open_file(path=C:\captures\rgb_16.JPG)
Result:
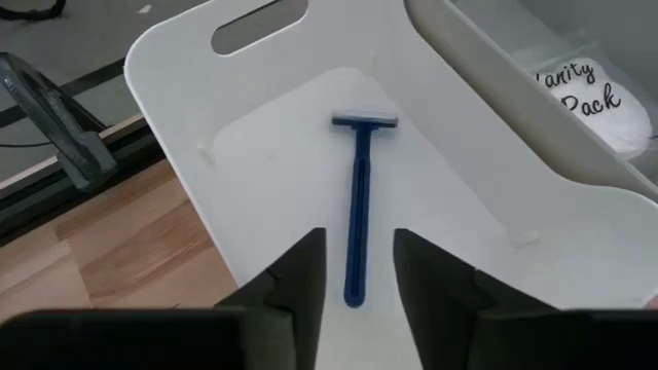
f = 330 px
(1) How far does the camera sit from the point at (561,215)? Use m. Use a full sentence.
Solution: From where the picture was taken, the point at (561,215) is about 0.155 metres away.
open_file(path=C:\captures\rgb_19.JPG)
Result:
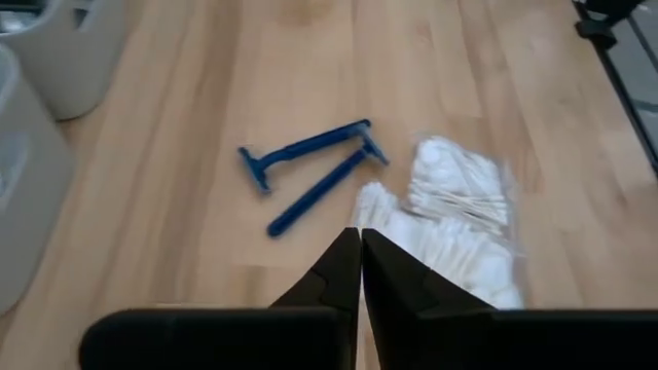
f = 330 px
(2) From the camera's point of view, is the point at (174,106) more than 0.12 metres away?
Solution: yes
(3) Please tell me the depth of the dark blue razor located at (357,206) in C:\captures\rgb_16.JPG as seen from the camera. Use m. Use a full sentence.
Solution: The picture puts the dark blue razor located at (357,206) in C:\captures\rgb_16.JPG at a depth of 0.187 metres.
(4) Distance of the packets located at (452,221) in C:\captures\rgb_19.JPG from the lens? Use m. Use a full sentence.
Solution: From the lens, the packets located at (452,221) in C:\captures\rgb_19.JPG is about 0.239 metres away.
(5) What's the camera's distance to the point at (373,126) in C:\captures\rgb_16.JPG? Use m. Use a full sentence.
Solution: The scene depth at the point at (373,126) in C:\captures\rgb_16.JPG is 0.206 metres.
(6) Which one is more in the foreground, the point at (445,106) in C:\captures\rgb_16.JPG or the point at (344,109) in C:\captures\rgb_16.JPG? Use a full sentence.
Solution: Of the point at (445,106) in C:\captures\rgb_16.JPG and the point at (344,109) in C:\captures\rgb_16.JPG, nearest the camera position is the point at (445,106) in C:\captures\rgb_16.JPG.
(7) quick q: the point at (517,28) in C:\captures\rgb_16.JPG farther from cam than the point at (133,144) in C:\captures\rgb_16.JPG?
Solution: yes
